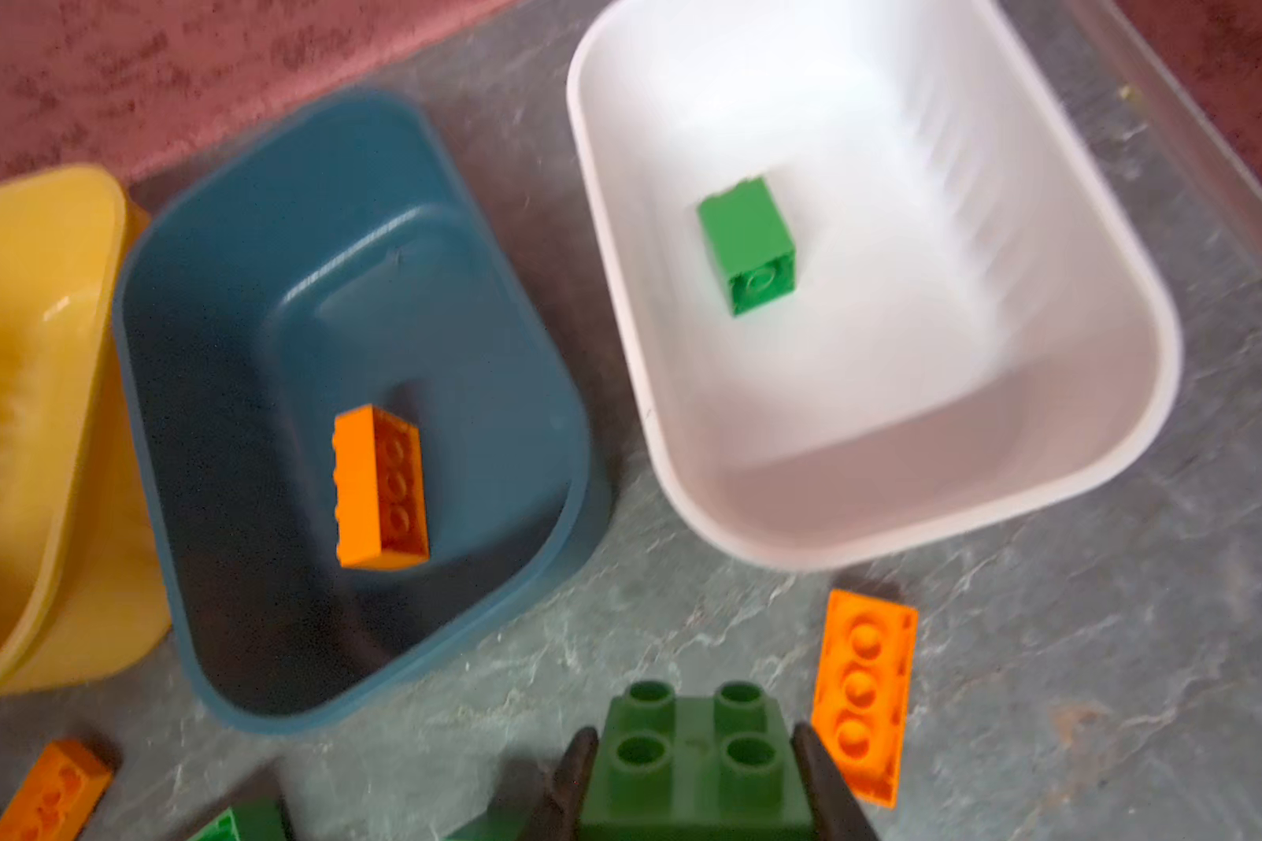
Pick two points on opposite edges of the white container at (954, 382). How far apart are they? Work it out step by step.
True size ~ 16.5 cm
Edge pixels: (615, 312), (1105, 187)
Apparent size = sqrt((1105 - 615)**2 + (312 - 187)**2) = 506 px
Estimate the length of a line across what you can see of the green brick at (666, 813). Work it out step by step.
True size ~ 3.1 cm
Edge pixels: (581, 813), (810, 813)
Apparent size = 810 - 581 = 229 px
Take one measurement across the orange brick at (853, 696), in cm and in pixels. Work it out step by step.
True size ~ 3.2 cm
Edge pixels: (815, 692), (907, 704)
Apparent size = sqrt((907 - 815)**2 + (704 - 692)**2) = 93 px
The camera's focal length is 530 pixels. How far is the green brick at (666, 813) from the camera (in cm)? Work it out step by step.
Distance = focal length * true size / apparent size = 530 * 3.1 / 229 = 7.2 cm
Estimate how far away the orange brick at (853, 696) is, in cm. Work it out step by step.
Distance = focal length * true size / apparent size = 530 * 3.2 / 93 = 18.2 cm
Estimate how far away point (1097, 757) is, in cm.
18.8
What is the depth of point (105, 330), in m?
0.235
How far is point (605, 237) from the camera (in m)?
0.199
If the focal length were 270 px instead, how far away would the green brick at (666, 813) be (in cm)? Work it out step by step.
Distance = focal length * true size / apparent size = 270 * 3.1 / 229 = 3.7 cm
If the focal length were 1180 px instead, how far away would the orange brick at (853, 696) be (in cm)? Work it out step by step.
Distance = focal length * true size / apparent size = 1180 * 3.2 / 93 = 40.6 cm
